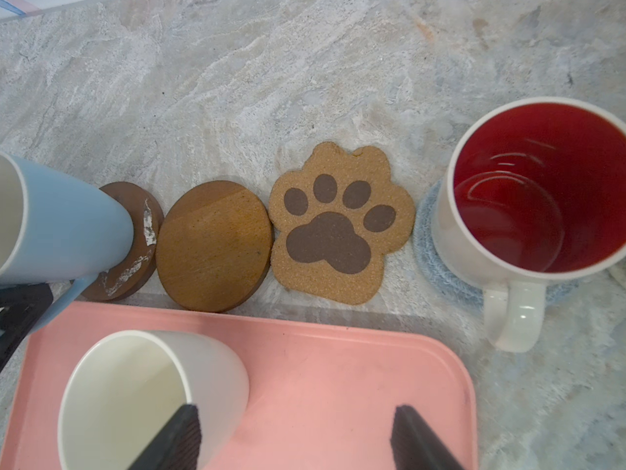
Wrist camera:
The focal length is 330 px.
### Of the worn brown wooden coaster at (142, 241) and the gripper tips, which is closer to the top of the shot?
the worn brown wooden coaster at (142, 241)

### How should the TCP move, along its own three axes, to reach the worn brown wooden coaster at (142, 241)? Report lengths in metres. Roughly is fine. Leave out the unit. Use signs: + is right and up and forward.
-0.14, -0.05, +0.21

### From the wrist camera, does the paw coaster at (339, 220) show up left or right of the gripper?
right

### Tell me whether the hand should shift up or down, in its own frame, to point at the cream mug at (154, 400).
down

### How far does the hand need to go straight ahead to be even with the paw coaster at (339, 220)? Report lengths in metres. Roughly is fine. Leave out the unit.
0.18

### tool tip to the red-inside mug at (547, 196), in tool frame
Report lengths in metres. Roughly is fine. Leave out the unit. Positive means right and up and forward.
+0.17, +0.01, +0.14

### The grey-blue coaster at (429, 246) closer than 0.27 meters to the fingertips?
yep

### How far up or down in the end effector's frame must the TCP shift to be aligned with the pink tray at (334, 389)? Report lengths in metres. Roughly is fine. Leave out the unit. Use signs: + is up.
-0.11

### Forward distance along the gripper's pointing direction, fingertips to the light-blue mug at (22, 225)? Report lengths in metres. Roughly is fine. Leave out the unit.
0.13

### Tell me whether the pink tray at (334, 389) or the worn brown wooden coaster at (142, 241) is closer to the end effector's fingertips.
pink tray

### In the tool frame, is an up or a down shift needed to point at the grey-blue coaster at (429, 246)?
down

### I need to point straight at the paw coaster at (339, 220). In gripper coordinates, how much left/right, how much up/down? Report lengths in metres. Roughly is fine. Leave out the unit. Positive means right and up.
+0.04, -0.02

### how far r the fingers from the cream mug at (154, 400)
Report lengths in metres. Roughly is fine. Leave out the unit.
0.18

